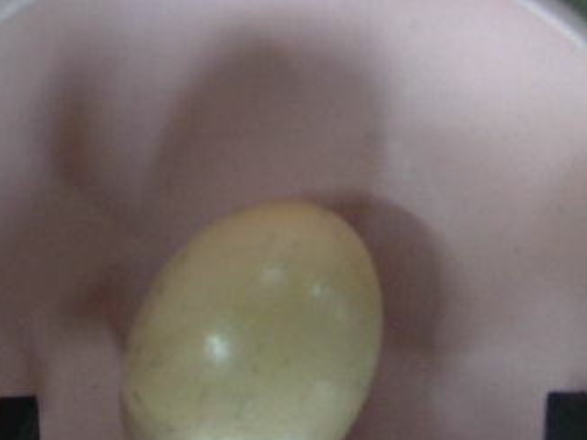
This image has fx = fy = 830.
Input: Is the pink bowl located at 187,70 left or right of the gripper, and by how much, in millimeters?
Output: Left: 18mm.
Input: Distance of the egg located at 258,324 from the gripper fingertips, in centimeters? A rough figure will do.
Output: 3cm.
